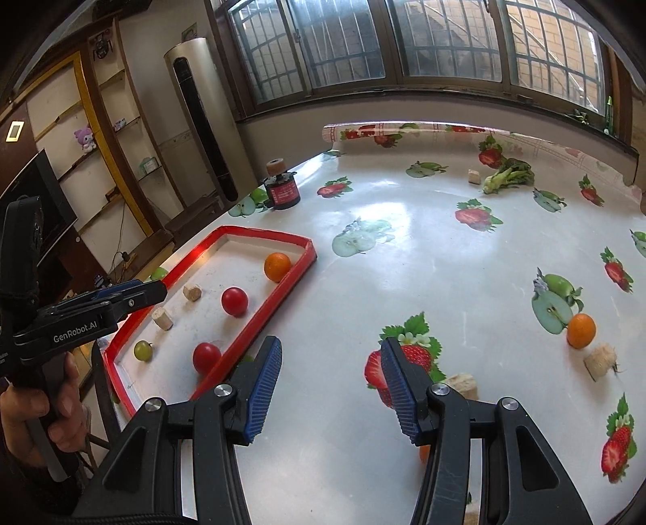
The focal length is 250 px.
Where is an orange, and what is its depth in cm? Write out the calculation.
Position in the image: (277, 263)
Endpoints: (267, 276), (285, 254)
Size in the image = sqrt((285 - 267)^2 + (276 - 254)^2) = 28 px
Real size: about 3.5 cm
Distance = focal length * real size / size in the image = 250 * 3.5 / 28 = 31.2 cm
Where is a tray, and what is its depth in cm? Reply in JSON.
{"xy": [229, 257], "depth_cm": 37.2}
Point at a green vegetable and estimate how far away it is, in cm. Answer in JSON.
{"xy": [514, 172], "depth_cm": 34.3}
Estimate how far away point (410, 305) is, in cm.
24.1
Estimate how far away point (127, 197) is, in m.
1.412
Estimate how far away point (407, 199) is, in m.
0.383
